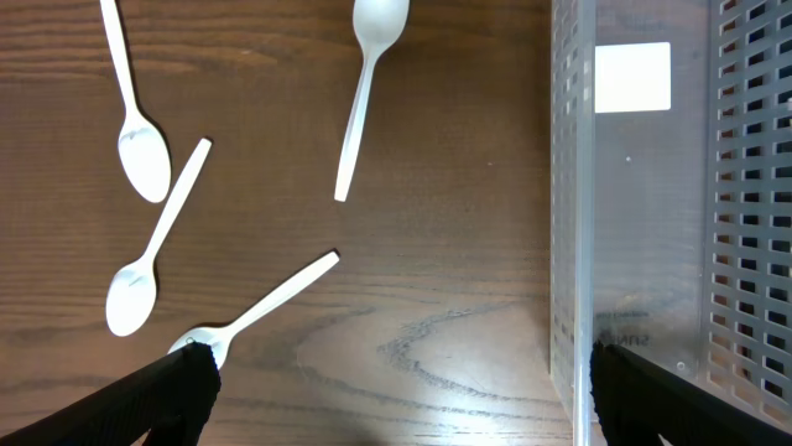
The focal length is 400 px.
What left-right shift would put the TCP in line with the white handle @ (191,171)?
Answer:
left 155 millimetres
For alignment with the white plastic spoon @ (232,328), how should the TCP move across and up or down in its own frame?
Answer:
left 126 millimetres; down 133 millimetres
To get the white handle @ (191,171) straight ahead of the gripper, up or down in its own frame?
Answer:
down
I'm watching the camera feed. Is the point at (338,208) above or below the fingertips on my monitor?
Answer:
above
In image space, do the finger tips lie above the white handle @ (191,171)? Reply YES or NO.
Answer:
NO
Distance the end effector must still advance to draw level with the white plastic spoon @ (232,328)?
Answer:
166 millimetres
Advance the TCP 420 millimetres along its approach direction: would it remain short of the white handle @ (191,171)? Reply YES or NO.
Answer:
NO
